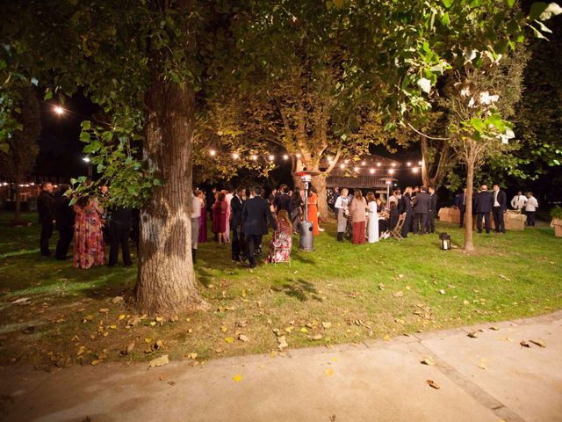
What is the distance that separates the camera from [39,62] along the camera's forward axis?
3861mm

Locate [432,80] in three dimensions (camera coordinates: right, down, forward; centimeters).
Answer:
(175, -151, 398)

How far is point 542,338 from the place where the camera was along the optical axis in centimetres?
500

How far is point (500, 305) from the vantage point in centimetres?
642

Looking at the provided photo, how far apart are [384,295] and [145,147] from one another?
514 centimetres

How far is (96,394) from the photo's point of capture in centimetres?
355

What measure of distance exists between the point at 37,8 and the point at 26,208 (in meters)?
28.5

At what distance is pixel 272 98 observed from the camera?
17.7 meters

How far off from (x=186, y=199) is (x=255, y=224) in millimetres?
3125

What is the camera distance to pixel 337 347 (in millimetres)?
4617

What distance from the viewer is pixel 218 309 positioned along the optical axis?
577 cm

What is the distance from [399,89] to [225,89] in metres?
5.95

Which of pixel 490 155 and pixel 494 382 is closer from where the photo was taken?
pixel 494 382

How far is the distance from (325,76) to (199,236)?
724 centimetres

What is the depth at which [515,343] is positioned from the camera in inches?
191

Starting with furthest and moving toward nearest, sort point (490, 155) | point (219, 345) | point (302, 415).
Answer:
point (490, 155)
point (219, 345)
point (302, 415)

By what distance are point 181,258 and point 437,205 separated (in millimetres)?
29250

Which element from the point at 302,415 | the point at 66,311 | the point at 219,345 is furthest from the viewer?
the point at 66,311

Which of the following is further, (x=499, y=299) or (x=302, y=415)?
(x=499, y=299)

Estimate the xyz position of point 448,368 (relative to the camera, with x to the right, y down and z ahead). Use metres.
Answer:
(1.99, 1.88, 4.11)

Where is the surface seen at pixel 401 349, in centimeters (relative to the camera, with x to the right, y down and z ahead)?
(160, 184, 459)

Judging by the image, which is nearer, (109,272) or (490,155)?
(109,272)

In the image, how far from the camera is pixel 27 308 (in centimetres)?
598
